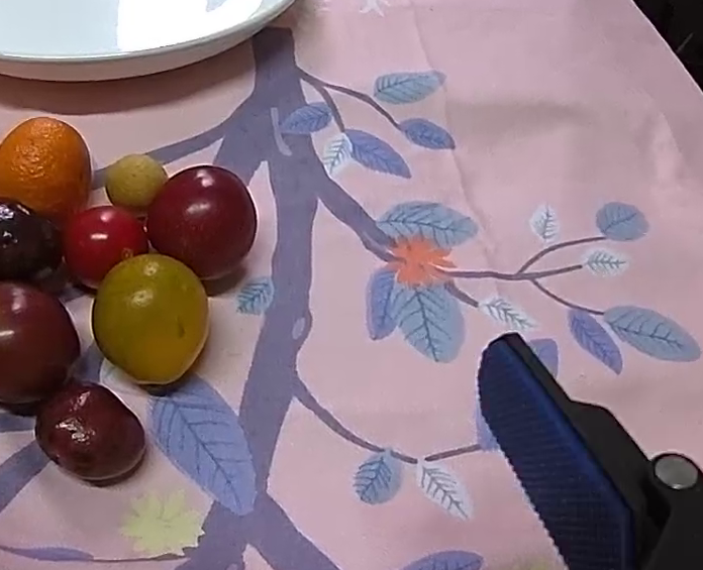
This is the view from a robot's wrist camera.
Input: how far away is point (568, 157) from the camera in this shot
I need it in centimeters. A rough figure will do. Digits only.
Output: 30
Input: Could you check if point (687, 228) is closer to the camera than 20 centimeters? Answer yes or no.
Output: No
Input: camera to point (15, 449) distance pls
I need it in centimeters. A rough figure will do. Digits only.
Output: 17
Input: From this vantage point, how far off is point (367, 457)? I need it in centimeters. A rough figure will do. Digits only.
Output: 20
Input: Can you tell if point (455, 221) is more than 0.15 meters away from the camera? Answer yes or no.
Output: Yes
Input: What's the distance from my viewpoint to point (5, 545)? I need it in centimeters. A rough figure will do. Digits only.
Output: 15
